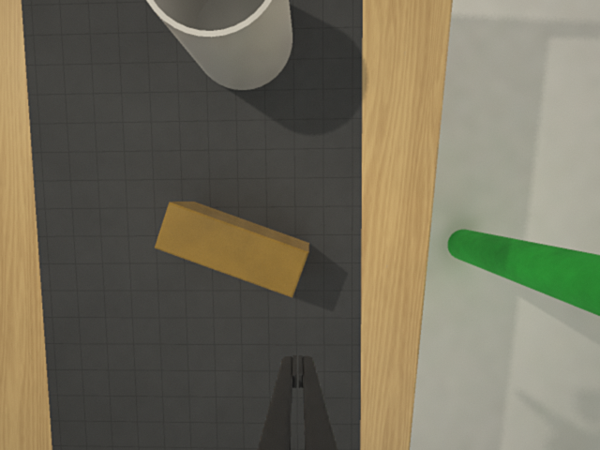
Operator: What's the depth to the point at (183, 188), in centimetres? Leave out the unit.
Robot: 27.4
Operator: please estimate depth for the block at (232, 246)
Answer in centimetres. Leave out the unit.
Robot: 22.6
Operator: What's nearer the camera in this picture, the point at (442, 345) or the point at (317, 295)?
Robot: point at (317, 295)
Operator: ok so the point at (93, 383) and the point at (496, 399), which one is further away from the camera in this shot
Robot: point at (496, 399)
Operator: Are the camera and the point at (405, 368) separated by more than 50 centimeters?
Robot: no
